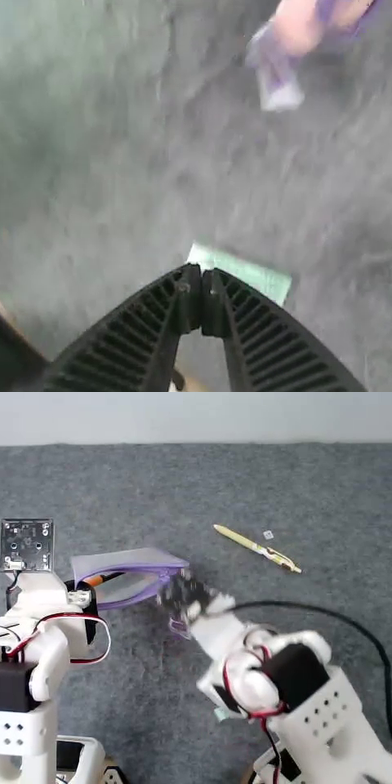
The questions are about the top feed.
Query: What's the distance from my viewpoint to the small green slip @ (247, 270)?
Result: 0.249 metres
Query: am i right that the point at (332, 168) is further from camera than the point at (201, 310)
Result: yes
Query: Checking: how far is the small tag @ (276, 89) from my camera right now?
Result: 0.240 metres
